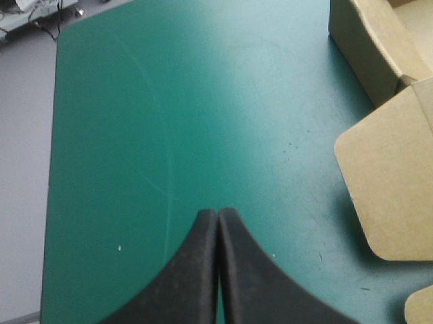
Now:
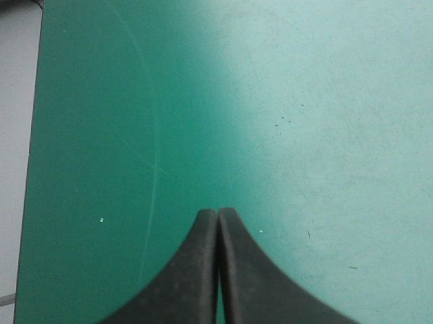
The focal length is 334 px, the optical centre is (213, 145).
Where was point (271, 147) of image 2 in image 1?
[280, 173]
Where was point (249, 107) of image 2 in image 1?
[257, 134]
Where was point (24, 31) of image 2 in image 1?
[33, 60]
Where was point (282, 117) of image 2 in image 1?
[289, 143]
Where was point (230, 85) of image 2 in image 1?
[238, 113]
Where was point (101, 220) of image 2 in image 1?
[120, 249]
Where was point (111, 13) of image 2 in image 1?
[122, 48]
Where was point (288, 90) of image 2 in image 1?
[294, 117]
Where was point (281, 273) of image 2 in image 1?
on the gripper
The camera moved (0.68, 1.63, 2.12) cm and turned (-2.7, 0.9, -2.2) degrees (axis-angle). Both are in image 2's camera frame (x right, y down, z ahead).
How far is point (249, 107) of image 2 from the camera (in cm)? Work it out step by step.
In image 1: (257, 134)
Lens distortion: small
Without the rotation = (257, 134) rotated by (2.7, -0.9, 2.2) degrees = (252, 120)
Shift in y = 120 - 107 = 13 px
Pixels from centre = 120 - 145 = -25 px
Depth = (focal length * move down - pixels from centre * move ahead) / shift = (334 * 1.63 - (-25) * 2.12) / 13 = (544.42 - (-53)) / 13 = 597.42 / 13 = 46.0 cm
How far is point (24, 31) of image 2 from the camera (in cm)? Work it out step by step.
In image 1: (33, 60)
Lens distortion: small
Without the rotation = (33, 60) rotated by (2.7, -0.9, 2.2) degrees = (27, 35)
Shift in y = 35 - 31 = 4 px, too small to triangulate
Depth by eye ~ 192.7 cm
